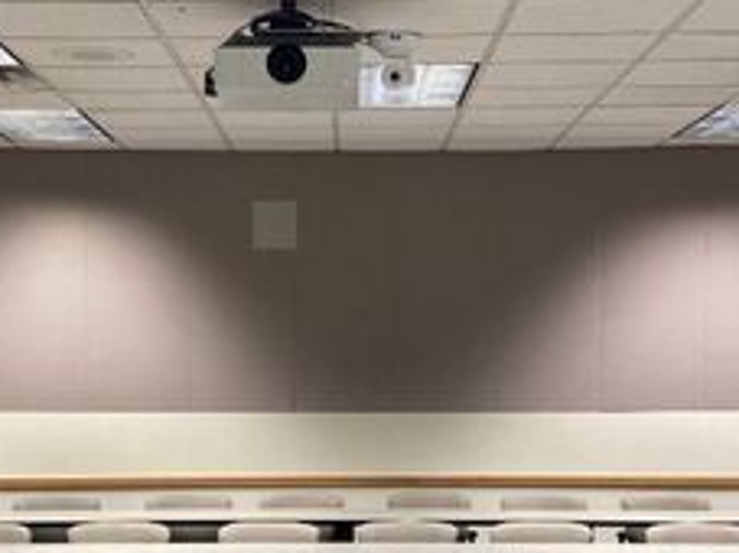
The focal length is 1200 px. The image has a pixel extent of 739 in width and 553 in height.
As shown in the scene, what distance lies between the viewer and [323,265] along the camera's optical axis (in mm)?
9032

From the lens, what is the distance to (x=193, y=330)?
894 cm

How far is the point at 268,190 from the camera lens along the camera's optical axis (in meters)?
9.04

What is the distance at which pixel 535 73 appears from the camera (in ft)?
21.1

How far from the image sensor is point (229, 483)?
8720mm

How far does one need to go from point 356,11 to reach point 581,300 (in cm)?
430

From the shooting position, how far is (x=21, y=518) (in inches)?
293

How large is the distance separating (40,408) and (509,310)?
3584mm

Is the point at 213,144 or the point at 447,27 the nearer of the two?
the point at 447,27

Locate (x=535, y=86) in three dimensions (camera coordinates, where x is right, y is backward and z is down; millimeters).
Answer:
(911, -6749, -1038)

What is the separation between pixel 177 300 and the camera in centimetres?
896

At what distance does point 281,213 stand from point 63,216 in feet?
5.35

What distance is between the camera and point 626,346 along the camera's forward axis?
8971mm

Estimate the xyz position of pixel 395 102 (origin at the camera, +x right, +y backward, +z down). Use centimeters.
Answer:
(15, -719, -102)

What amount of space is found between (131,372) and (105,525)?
89.6 inches

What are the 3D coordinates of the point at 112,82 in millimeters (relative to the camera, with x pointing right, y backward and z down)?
(-1401, -6580, -1043)

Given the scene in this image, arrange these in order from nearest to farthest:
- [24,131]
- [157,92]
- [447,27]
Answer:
[447,27]
[157,92]
[24,131]

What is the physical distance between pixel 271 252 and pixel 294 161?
70 cm

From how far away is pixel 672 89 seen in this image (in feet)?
22.5

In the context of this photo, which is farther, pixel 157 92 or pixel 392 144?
pixel 392 144

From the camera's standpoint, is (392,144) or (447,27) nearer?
(447,27)

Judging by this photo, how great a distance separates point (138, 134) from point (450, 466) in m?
3.30

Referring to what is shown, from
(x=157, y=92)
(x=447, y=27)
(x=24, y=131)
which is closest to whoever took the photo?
(x=447, y=27)
